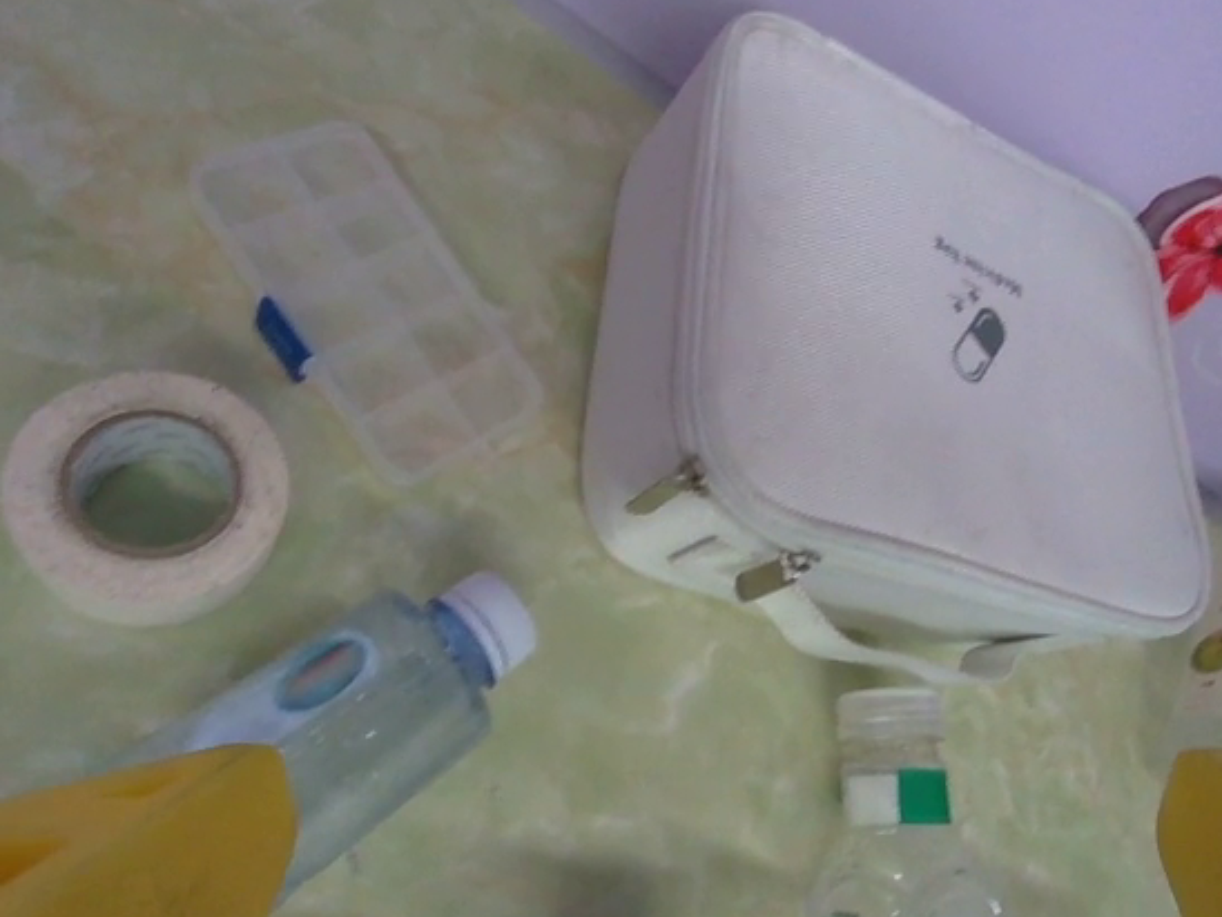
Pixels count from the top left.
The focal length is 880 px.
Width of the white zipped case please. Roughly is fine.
Around 28 centimeters across.

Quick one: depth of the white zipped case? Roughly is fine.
Its depth is about 32 centimeters.

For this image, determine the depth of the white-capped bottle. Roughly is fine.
Maybe 30 centimeters.

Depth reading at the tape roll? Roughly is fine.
26 centimeters, roughly.

